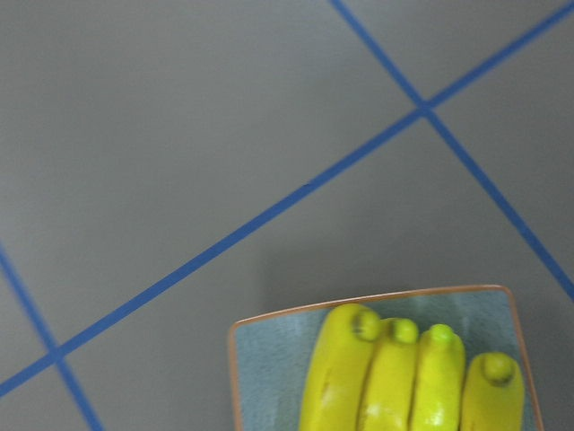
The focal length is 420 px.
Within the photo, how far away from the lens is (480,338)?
11.88 inches

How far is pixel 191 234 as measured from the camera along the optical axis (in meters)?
0.376

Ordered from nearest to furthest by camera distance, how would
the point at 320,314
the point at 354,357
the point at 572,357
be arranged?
the point at 354,357 < the point at 320,314 < the point at 572,357

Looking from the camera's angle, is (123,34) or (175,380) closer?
(175,380)

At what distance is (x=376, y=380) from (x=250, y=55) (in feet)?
1.015

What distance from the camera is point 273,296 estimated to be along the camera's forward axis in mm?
365

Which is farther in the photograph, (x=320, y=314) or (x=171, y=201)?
(x=171, y=201)

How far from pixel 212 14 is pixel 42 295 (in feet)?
1.014

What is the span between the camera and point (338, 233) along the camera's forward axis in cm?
37.4

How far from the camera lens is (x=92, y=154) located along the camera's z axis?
390mm

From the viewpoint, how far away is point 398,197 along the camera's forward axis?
14.88 inches

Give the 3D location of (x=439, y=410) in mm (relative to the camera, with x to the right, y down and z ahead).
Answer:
(98, 124, 267)

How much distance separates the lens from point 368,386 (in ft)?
0.912

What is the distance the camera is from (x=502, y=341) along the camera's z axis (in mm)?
299

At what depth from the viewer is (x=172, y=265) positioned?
37.2 centimetres

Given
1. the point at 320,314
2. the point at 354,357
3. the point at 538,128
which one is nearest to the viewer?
the point at 354,357

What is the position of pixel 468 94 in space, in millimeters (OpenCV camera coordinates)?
(172, -116, 393)

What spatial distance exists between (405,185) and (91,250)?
0.952ft

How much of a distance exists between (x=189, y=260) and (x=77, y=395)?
14.7 cm

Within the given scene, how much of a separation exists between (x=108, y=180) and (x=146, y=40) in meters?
0.144

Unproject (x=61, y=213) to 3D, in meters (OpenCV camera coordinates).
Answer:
(-0.207, -0.004, 0.382)

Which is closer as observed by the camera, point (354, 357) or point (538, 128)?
point (354, 357)

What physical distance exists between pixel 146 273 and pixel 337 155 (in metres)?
0.203
